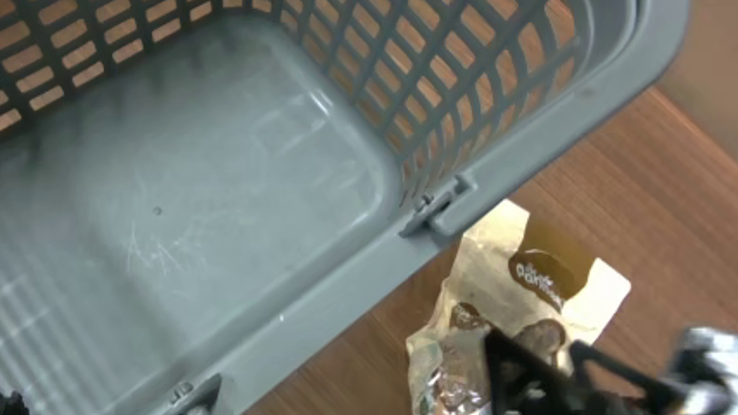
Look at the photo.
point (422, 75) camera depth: 386 millimetres.
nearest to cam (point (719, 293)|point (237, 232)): Point (237, 232).
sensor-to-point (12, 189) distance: 392 millimetres.
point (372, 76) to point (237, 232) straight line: 157 millimetres.
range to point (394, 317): 458 millimetres.
